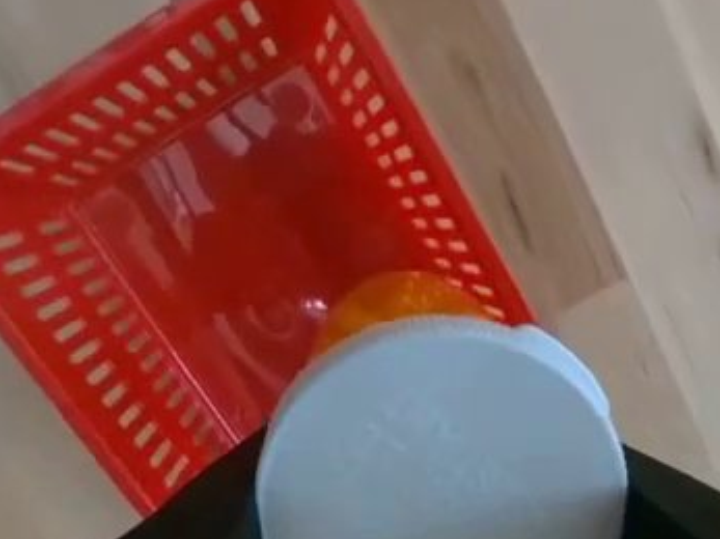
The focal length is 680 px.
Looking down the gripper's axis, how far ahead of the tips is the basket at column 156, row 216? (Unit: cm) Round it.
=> 11 centimetres along the approach axis.
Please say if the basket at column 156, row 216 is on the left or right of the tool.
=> Left for the basket at column 156, row 216.
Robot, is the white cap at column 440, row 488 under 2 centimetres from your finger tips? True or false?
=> false
